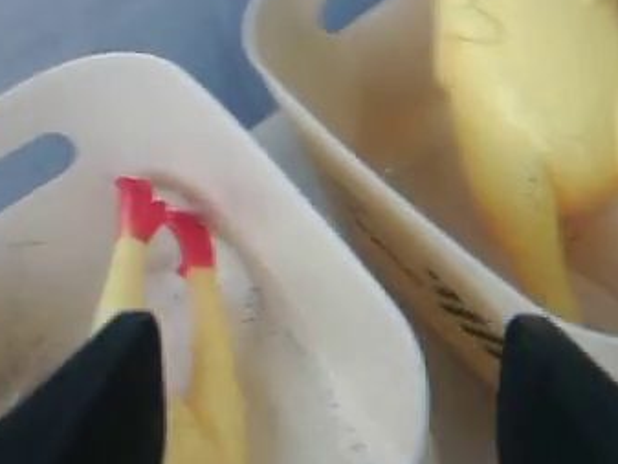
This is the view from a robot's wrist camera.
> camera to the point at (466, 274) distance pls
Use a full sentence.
The depth at the point at (466, 274) is 296 millimeters.
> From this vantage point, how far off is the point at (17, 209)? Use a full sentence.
Along the camera's viewing axis, the point at (17, 209) is 402 millimeters out.
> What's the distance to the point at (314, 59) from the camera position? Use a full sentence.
The depth at the point at (314, 59) is 411 millimeters.
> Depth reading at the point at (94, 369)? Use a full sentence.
In camera coordinates, the point at (94, 369) has a depth of 100 millimeters.
